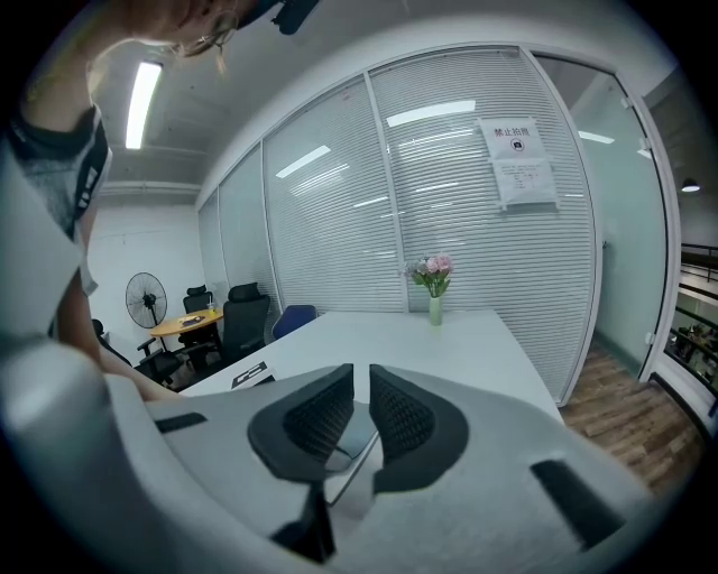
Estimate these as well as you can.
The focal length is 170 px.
Input: What distance is there between the surface at (222,220) and the surface at (270,198), in cm? A rough figure will do. Reply in plain English.
Output: Somewhere around 109 cm.
Input: Need to know if the surface at (270,198) is further from the camera than the surface at (489,173).
Output: Yes.
Input: Could you estimate how far the surface at (222,220) is from the camera, in cm? A rough figure will do. Reply in plain English.
Output: Its depth is about 172 cm.
Input: nearer the camera? the surface at (443,269) or the surface at (381,313)
Reply in plain English.
Output: The surface at (443,269), by the look of it.
Input: Based on this photo, what's the distance between the surface at (506,320) and the surface at (489,173), in cm? A rough figure will do. Reply in plain English.
Output: Just about 73 cm.
Input: Report the depth value at the surface at (301,153). Use cm. A rough figure will do. Reply in plain English.
Output: The camera is 105 cm from the surface at (301,153).
